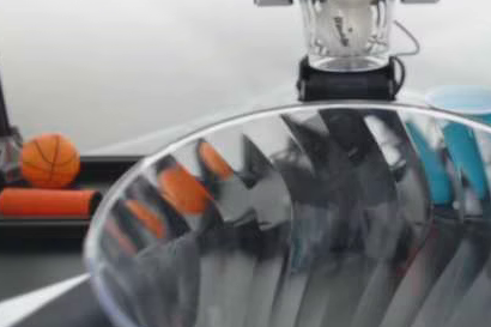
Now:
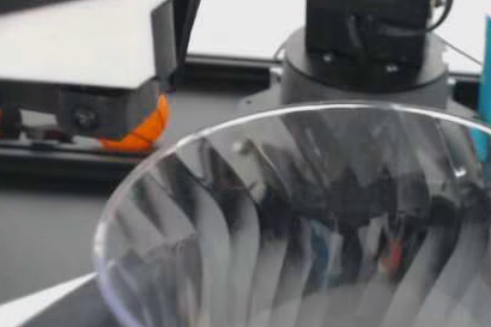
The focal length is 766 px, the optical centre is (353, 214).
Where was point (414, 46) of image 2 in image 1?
hidden
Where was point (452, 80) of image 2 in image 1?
hidden
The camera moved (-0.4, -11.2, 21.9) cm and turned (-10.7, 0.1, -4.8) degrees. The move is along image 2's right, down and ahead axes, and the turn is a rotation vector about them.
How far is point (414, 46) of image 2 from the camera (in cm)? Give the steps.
Match in image 1: hidden, so can't triangulate
Depth by eye ≈ 52.8 cm
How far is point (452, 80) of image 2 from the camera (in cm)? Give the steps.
Match in image 1: hidden, so can't triangulate
Depth by eye ≈ 69.2 cm
